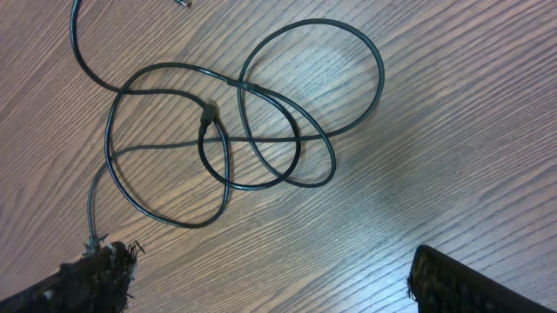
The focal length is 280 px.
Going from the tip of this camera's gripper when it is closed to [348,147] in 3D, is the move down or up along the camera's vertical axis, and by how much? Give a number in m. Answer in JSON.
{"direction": "up", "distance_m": 0.042}

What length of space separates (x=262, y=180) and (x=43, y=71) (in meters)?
0.30

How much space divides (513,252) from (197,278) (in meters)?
0.33

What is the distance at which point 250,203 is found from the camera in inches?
12.10

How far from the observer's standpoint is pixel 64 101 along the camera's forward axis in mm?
340

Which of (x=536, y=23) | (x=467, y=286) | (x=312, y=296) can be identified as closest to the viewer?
(x=467, y=286)

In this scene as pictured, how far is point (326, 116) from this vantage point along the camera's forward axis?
0.893 ft

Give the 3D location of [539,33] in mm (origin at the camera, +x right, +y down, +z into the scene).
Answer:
(209, -97, 223)

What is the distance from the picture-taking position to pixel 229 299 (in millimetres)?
336

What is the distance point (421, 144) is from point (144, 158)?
0.29 m

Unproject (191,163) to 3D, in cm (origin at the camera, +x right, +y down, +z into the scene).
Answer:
(-9.5, 1.0, 31.5)

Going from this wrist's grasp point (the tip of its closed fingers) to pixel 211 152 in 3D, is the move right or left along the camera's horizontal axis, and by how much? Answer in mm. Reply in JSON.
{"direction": "left", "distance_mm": 69}

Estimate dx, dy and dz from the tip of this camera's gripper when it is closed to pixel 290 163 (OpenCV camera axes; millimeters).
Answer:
(15, -27, 195)

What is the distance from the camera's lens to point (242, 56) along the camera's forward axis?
11.04 inches

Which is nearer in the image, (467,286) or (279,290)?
(467,286)

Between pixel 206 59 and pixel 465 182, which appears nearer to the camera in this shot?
pixel 465 182

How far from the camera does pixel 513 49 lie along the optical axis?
0.23 m

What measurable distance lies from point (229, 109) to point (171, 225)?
15.8 cm

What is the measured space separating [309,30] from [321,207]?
0.565ft

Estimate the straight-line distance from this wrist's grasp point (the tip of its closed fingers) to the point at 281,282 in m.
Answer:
0.25

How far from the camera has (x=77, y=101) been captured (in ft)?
1.10

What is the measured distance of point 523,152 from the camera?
0.786ft

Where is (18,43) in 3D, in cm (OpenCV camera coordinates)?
(-31.2, -13.5, 34.0)

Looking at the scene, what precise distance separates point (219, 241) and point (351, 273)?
0.15m

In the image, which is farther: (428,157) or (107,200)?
(107,200)

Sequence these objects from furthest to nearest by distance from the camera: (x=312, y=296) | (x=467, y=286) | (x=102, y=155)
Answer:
(x=102, y=155) → (x=312, y=296) → (x=467, y=286)

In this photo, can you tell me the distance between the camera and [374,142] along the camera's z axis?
26.6 centimetres
